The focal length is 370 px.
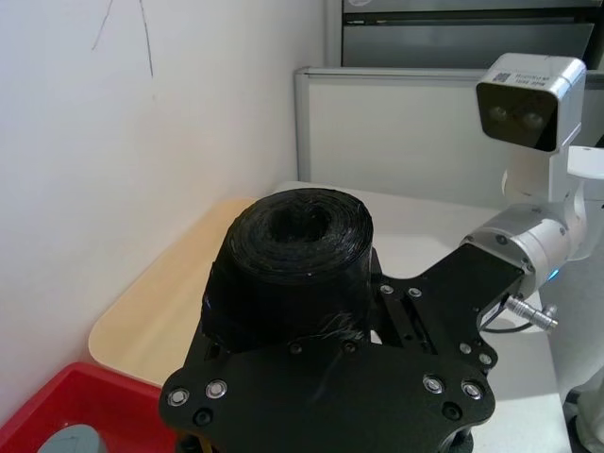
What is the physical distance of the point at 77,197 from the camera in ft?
1.29

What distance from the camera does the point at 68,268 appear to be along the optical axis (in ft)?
1.29

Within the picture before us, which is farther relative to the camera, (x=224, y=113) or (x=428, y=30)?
(x=428, y=30)

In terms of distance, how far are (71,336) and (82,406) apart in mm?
75

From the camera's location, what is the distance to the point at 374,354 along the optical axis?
0.12 m

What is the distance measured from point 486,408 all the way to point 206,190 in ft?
1.90

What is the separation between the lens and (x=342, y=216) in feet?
0.42

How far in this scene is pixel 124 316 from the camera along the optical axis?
466 millimetres

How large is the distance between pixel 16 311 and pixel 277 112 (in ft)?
2.10

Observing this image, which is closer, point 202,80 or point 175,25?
point 175,25

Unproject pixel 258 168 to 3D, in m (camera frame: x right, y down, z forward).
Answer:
(-0.093, -0.127, 0.801)

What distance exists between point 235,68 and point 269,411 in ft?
2.12

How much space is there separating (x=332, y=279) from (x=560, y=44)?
119.6 cm

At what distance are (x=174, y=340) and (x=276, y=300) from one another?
0.45 meters

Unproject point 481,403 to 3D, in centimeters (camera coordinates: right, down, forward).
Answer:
(5.0, 4.9, 10.2)

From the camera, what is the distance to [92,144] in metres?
0.40

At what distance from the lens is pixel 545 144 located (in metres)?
0.18

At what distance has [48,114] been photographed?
0.35 meters

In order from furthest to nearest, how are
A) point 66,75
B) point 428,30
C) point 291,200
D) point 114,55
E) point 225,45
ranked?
1. point 428,30
2. point 225,45
3. point 114,55
4. point 66,75
5. point 291,200

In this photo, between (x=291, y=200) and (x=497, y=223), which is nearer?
(x=291, y=200)

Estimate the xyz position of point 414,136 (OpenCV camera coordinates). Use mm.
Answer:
(274, -219, 894)

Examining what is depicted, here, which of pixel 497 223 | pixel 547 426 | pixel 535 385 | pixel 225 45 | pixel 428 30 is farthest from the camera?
pixel 428 30

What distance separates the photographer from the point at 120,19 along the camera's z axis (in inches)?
16.13
